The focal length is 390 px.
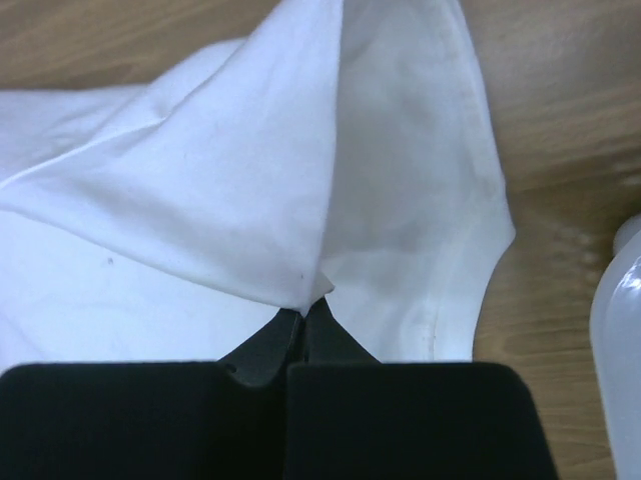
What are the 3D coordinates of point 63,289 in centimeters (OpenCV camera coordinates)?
(-20.0, 3.7, 30.0)

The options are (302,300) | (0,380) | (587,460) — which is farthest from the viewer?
(587,460)

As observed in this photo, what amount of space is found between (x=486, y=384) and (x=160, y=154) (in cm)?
22.3

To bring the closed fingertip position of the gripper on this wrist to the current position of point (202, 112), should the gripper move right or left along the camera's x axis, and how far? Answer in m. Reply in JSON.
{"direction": "left", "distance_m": 0.058}

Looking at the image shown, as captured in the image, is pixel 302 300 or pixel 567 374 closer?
pixel 302 300

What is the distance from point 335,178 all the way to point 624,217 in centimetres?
14.4

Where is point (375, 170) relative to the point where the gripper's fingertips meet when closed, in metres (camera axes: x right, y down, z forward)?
(0.034, -0.058, 0.062)

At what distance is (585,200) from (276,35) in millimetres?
171

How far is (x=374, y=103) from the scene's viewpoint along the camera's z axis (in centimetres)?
20.0

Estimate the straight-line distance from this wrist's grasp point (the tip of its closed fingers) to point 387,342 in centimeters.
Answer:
11.0

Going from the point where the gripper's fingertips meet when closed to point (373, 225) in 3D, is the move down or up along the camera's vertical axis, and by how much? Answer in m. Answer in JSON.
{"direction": "up", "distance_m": 0.029}

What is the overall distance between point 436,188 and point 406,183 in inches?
0.63

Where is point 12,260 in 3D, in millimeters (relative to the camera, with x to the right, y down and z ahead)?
(-245, 15, 306)

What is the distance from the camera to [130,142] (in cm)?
22.9

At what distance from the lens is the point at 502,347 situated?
225 millimetres

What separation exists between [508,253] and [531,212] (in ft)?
0.08

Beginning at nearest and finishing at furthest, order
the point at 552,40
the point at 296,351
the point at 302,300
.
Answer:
the point at 296,351, the point at 302,300, the point at 552,40

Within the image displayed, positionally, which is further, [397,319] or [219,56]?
[397,319]

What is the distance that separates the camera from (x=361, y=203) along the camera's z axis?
0.22m

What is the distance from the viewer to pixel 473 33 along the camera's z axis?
0.18m

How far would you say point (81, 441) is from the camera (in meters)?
0.03

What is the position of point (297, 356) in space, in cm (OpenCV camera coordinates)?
(-0.6, 2.5, 8.6)

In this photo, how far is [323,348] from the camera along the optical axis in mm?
87

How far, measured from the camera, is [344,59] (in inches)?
7.66

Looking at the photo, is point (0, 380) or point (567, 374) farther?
point (567, 374)

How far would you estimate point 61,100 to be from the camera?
25.1 centimetres

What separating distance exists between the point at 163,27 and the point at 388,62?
129 mm
